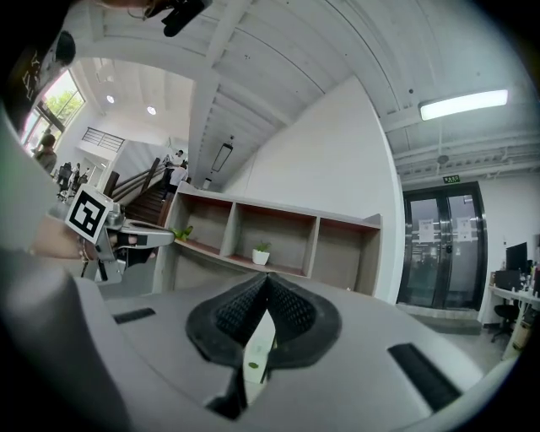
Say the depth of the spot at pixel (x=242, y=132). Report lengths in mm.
2143 mm from the camera.

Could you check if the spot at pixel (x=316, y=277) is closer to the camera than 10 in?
No.

